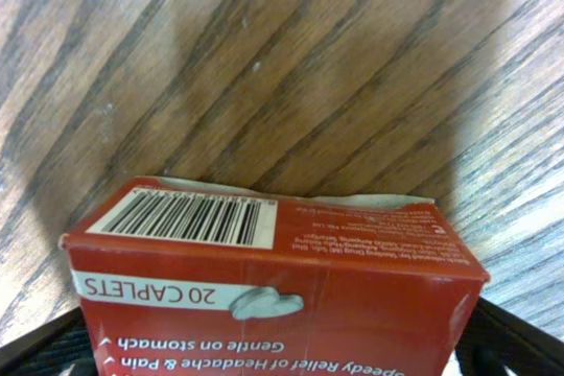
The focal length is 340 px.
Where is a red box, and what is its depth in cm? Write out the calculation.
Position in the image: (239, 282)
Endpoints: (73, 276), (487, 276)
Span in pixels = 487 − 73 = 414 px
Real span ≈ 7.2 cm
Depth = focal length × real span ÷ span in pixels = 340 × 7.2 ÷ 414 = 5.9 cm
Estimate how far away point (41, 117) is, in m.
0.075
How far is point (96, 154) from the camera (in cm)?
7.9
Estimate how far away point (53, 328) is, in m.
0.070
